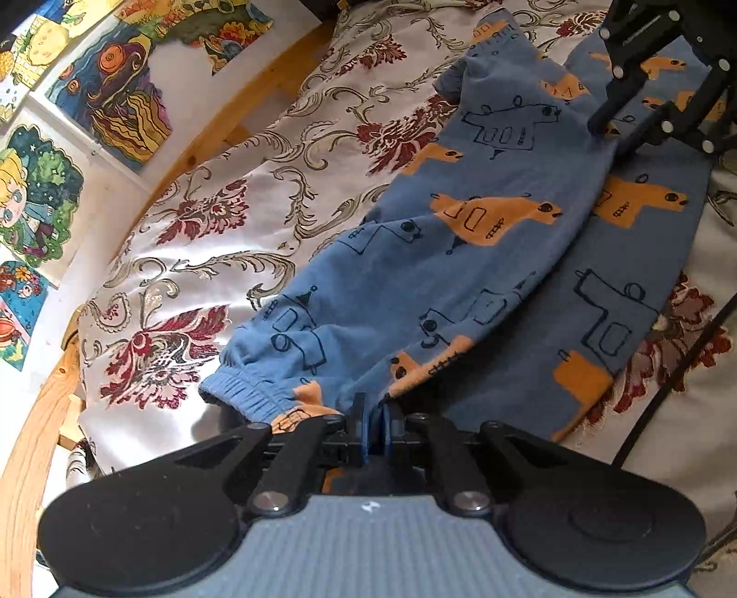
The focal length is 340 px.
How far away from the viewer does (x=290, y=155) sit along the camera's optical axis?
0.411 metres

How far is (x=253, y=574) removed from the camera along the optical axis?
39 millimetres

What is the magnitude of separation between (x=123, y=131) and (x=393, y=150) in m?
0.679

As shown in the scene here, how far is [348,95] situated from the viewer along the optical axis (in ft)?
1.427

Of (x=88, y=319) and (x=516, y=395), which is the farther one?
(x=88, y=319)

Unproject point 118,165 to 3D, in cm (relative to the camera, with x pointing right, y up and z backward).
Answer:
(-58.9, 35.0, -55.9)

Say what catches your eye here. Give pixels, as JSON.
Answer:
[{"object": "pants", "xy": [484, 257]}, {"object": "cuff", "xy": [248, 391]}]

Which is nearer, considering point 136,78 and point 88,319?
point 88,319

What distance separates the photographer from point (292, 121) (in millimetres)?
441

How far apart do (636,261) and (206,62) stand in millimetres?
908

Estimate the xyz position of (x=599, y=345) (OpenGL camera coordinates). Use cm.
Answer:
(9.2, -1.1, -11.7)

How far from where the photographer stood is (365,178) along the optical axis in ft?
1.130

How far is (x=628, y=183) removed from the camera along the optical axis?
136 millimetres

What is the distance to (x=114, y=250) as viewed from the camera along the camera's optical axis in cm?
61.4

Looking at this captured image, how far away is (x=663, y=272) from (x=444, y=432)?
11.9 centimetres

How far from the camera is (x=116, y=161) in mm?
552

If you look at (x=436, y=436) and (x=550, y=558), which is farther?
(x=436, y=436)

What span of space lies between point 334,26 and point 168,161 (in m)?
0.534
